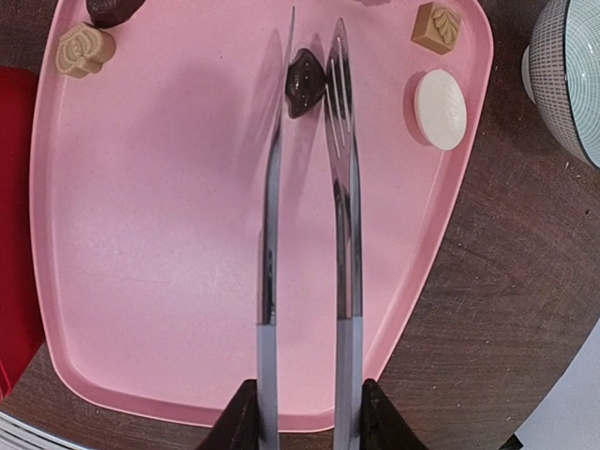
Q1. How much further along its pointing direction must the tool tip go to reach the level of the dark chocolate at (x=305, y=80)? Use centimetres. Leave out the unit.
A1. 8.6

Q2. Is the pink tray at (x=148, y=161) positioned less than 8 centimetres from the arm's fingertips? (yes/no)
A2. No

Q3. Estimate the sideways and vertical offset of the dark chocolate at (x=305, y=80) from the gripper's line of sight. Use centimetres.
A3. left 0.2; up 9.2

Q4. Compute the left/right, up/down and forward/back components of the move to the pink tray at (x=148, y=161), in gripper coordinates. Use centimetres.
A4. left 7.6; up 5.8; forward 7.5

